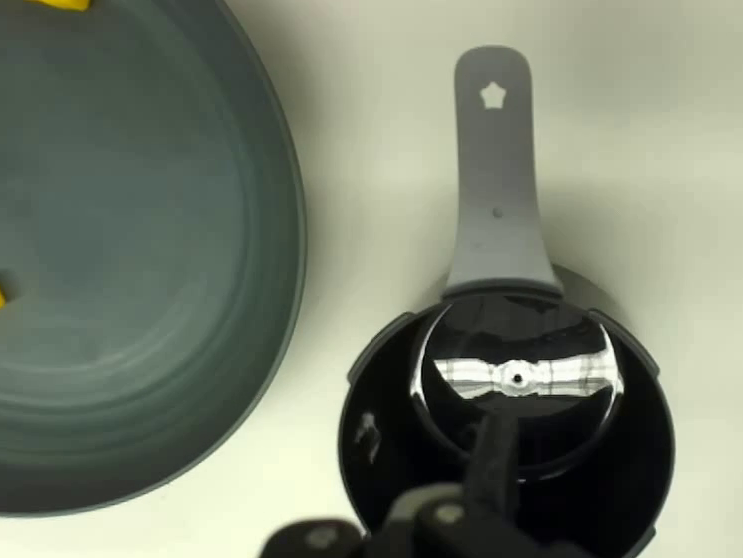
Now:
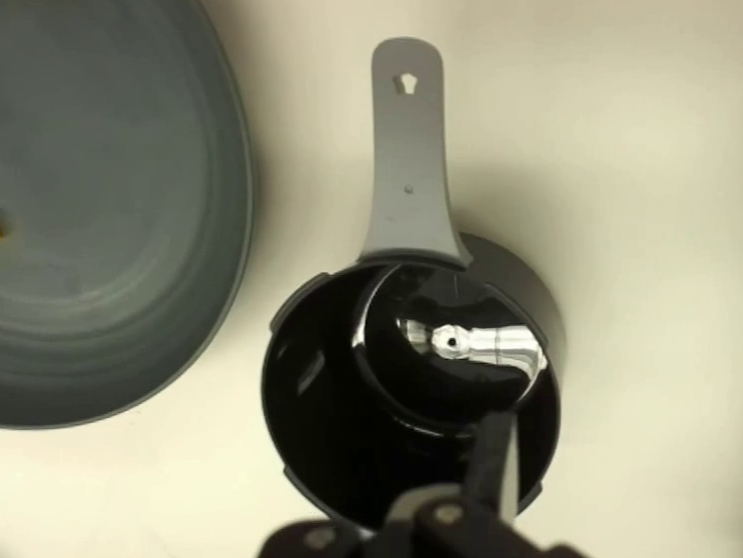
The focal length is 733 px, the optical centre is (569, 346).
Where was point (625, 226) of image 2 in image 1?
[699, 240]
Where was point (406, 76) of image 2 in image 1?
[491, 88]
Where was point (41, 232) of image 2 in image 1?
[53, 293]
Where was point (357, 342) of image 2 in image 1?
[414, 391]
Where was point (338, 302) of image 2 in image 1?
[402, 345]
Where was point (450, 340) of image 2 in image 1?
[516, 376]
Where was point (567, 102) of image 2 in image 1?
[633, 112]
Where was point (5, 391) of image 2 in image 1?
[19, 474]
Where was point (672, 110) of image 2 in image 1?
out of view
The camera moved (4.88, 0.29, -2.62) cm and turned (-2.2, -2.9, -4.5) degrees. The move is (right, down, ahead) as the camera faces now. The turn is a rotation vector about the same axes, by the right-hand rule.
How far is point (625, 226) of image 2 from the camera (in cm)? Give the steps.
In image 1: (699, 240)
Lens distortion: small
Corrected for the turn = (699, 240) rotated by (2.2, 2.9, 4.5) degrees = (748, 222)
Parallax in x = 748 − 625 = 123 px
Pixels from centre = 748 − 569 = 179 px
Depth = (focal length × move right − pixels from centre × move ahead) / parallax = (733 × 4.88 − 179 × (-2.62)) / 123 = (3577.04 − (-468.98)) / 123 = 4046.02 / 123 = 32.9 cm
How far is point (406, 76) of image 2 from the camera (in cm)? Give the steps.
In image 1: (491, 88)
Lens distortion: small
Corrected for the turn = (491, 88) rotated by (2.2, 2.9, 4.5) degrees = (549, 53)
Parallax in x = 549 − 406 = 143 px
Pixels from centre = 549 − 569 = -20 px
Depth = (focal length × move right − pixels from centre × move ahead) / parallax = (733 × 4.88 − (-20) × (-2.62)) / 143 = (3577.04 − 52.4) / 143 = 3524.64 / 143 = 24.6 cm
